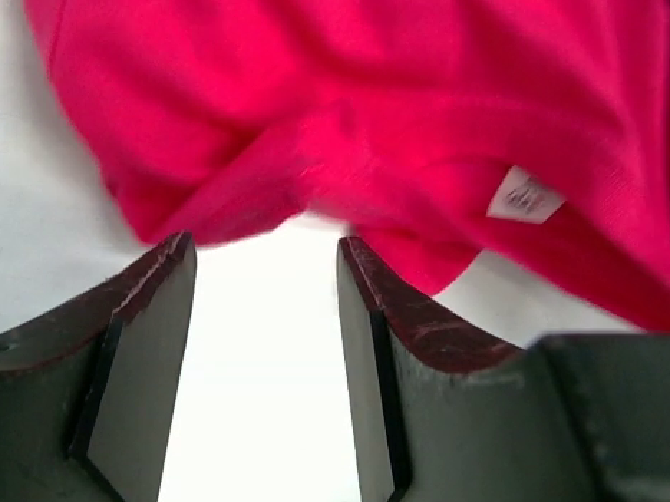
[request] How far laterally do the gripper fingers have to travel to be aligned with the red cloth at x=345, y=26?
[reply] 23 millimeters right
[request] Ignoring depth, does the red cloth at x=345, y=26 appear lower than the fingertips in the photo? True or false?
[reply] false
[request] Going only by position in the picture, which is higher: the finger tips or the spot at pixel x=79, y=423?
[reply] the finger tips
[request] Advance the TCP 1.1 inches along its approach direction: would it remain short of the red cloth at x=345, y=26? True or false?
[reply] true
